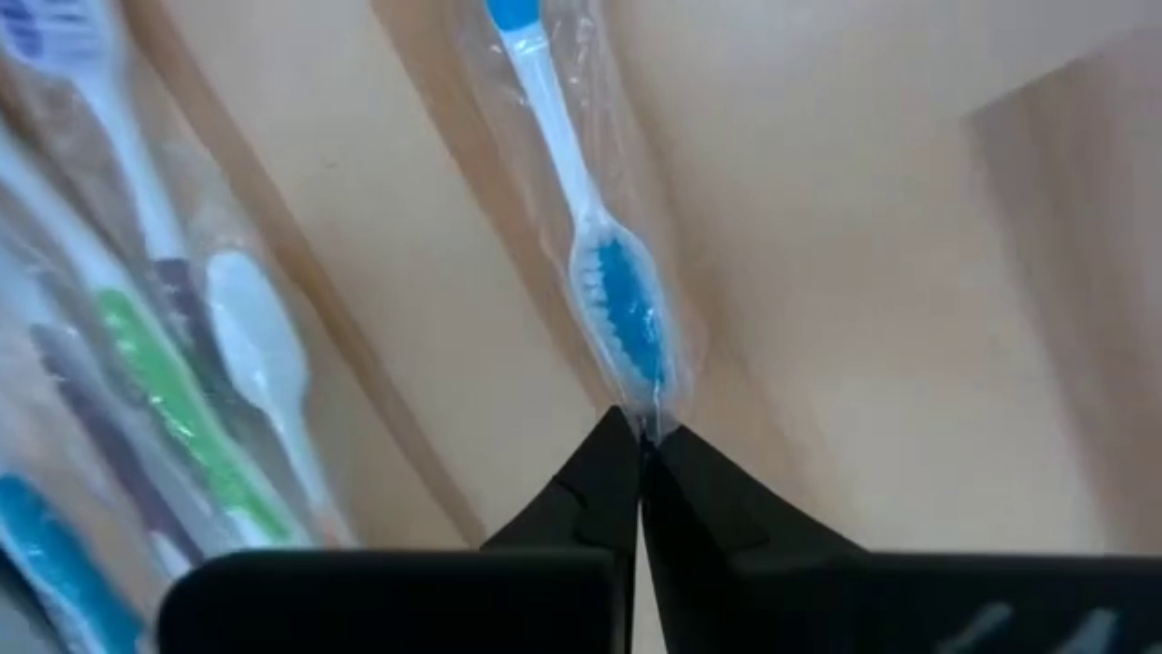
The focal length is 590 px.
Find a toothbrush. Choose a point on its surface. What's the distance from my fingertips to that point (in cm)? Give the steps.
Where the fingertips would meet: at (636, 429), depth ≈ 10.9 cm
Toothbrush: at (244, 493), depth ≈ 12.1 cm
Forward = object depth − fingertip depth = 12.1 − 10.9 = 1.2 cm
Right of the fingertips ≈ -8.0 cm
Down from the fingertips ≈ 1.6 cm
Distance = √(forward² + right² + down²) = √(1.2² + (-8.0)² + 1.6²) = 8.2 cm
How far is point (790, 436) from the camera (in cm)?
13.0
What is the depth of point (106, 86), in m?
0.11
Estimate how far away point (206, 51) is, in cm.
11.1
